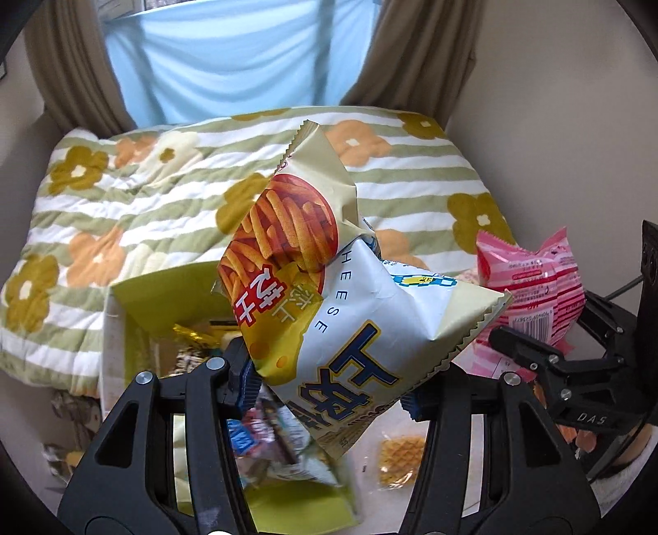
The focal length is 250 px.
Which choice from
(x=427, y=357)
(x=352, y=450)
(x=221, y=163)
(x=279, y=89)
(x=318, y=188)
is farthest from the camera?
(x=279, y=89)

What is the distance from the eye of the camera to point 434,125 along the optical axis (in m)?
1.09

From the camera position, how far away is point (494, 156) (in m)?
0.91

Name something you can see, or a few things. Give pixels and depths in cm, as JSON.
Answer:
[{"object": "green-striped flower quilt", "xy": [144, 197], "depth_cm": 73.1}, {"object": "cream cheese-snack bag", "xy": [324, 288], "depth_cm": 8.1}]

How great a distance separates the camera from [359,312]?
69 millimetres

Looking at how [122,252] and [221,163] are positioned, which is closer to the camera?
[122,252]

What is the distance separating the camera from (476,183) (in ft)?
2.85

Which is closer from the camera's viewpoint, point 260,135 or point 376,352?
point 376,352

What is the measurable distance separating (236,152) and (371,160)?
0.52m

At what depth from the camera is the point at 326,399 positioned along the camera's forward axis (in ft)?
0.25

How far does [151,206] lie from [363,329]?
0.93 meters

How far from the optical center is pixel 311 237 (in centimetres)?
8.1

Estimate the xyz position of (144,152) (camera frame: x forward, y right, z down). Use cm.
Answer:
(80.9, -78.5, -42.9)

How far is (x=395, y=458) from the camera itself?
10.31 inches

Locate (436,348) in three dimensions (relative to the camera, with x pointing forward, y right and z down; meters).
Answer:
(0.061, 0.029, 0.026)

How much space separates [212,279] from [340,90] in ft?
4.03

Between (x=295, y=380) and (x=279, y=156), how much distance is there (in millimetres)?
898

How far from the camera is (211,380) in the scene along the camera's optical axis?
2.71 inches
